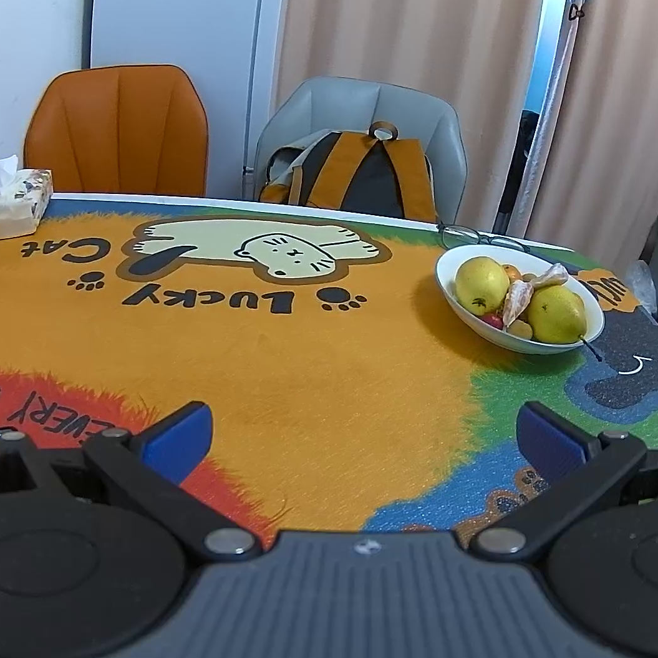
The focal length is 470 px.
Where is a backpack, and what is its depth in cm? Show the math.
Location: (362, 173)
Edge pixels: (273, 155), (430, 175)
Size in the image = sqrt((430 - 273)^2 + (175 - 155)^2) = 158 px
Real size: about 34.0 cm
Distance from the camera = focal length * real size / size in the image = 470 * 34.0 / 158 = 101.1 cm
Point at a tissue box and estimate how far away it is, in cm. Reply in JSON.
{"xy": [15, 209], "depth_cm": 48.0}
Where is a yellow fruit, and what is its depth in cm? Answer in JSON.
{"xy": [556, 314], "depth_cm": 44.4}
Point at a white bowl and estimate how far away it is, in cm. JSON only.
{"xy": [451, 260], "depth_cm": 54.0}
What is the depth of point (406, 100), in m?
1.01
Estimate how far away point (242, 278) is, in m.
0.51
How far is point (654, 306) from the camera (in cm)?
189.6
